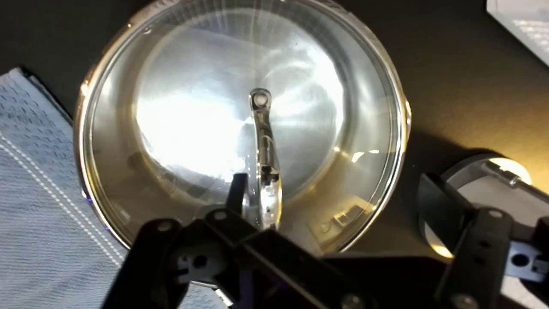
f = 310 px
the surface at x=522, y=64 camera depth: 15.2 inches
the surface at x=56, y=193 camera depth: 13.1 inches
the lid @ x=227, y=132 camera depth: 13.6 inches
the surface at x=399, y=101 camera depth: 9.9 inches
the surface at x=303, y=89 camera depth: 13.5 inches
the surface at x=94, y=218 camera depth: 13.9 inches
